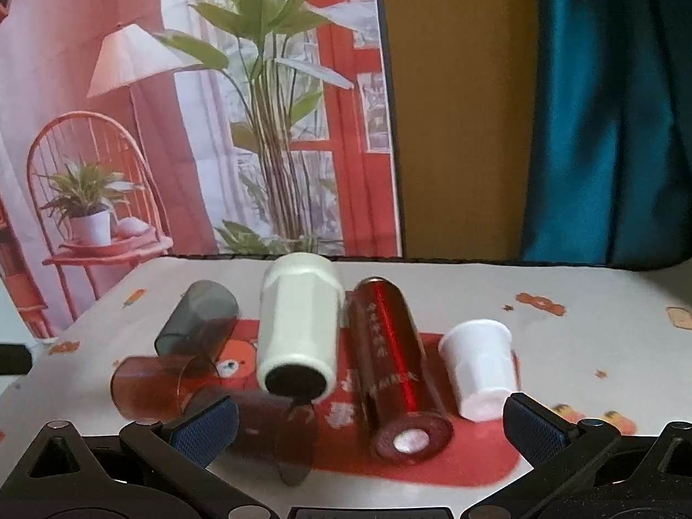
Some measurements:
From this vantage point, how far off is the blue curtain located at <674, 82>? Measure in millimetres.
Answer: approx. 280mm
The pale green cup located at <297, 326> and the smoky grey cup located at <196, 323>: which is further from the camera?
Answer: the smoky grey cup
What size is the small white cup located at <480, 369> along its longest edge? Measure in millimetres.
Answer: approx. 85mm
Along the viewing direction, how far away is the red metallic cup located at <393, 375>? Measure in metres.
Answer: approx. 0.30m
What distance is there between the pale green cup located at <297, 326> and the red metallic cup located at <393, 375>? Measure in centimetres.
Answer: approx. 10cm
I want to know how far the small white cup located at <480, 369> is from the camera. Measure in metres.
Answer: approx. 0.31m
